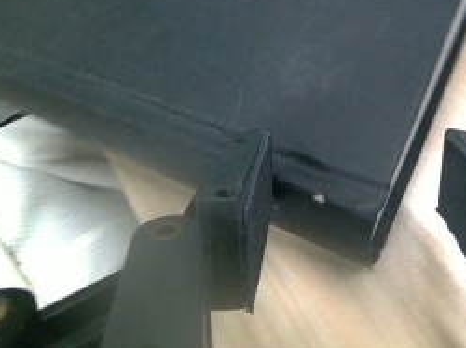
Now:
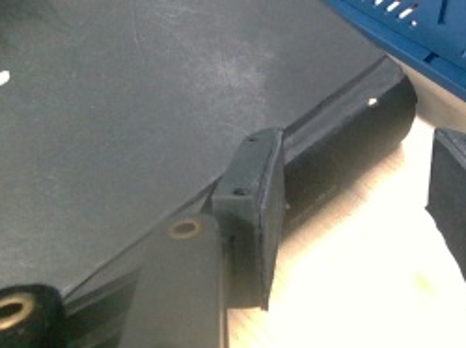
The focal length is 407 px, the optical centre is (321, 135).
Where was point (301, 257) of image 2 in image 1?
[451, 116]
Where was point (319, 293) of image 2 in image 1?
out of view
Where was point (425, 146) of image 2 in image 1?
out of view
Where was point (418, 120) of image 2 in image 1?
out of view
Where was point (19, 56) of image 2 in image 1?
out of view
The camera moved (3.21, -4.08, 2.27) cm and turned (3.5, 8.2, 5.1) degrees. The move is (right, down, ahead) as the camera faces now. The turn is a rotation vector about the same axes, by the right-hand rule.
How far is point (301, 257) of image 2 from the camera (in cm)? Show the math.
Same point in image 1: (451, 116)
Lens distortion: small
Corrected for the turn = (451, 116) rotated by (-3.5, -8.2, -5.1) degrees = (388, 133)
Shift in y = 133 − 257 = -124 px
Pixels from centre = 133 − 135 = -2 px
Depth = (focal length × move down − pixels from centre × move ahead) / shift = (407 × (-4.08) − (-2) × 2.27) / (-124) = (-1660.56 − (-4.54)) / (-124) = -1656.02 / (-124) = 13.4 cm
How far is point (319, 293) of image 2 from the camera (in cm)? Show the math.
Same point in image 1: out of view, so can't triangulate
Estimated depth ≈ 12.6 cm
